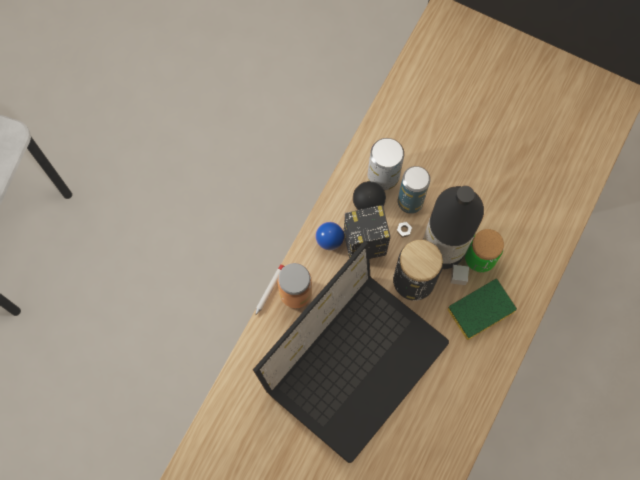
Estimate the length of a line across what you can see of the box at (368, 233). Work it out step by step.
True size: about 8.4 cm
Edges: (345, 238), (388, 229)
Size in the image = sqrt((388 - 345)^2 + (238 - 229)^2) = 44 px
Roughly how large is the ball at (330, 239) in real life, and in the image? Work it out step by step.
True size: about 5.3 cm
Edges: (330, 222), (330, 249)
Size in the image = 249 - 222 = 27 px
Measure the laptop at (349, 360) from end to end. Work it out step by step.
True size: about 30.1 cm
Edges: (298, 419), (401, 302)
Size in the image = sqrt((401 - 298)^2 + (419 - 302)^2) = 156 px
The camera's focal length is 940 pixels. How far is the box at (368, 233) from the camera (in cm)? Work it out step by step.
Depth = focal length * true size / size in the image = 940 * 8.4 / 44 = 179.5 cm
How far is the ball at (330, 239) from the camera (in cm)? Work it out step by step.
Depth = focal length * true size / size in the image = 940 * 5.3 / 27 = 184.5 cm
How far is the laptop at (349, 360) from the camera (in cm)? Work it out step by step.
Depth = focal length * true size / size in the image = 940 * 30.1 / 156 = 181.4 cm
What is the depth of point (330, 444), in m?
1.751
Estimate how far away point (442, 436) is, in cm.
176.7
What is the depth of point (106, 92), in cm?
293.9
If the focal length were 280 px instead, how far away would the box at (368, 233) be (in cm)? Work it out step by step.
Depth = focal length * true size / size in the image = 280 * 8.4 / 44 = 53.5 cm
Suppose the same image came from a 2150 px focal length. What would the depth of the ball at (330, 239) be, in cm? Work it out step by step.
Depth = focal length * true size / size in the image = 2150 * 5.3 / 27 = 422.0 cm
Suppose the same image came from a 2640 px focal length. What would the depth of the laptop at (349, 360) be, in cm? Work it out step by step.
Depth = focal length * true size / size in the image = 2640 * 30.1 / 156 = 509.4 cm
